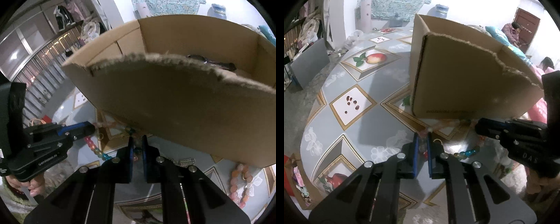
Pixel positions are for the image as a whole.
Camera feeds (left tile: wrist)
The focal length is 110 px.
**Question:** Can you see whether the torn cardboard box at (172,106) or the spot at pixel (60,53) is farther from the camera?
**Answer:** The spot at pixel (60,53), by depth.

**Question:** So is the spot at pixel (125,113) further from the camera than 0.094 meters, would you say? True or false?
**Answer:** true

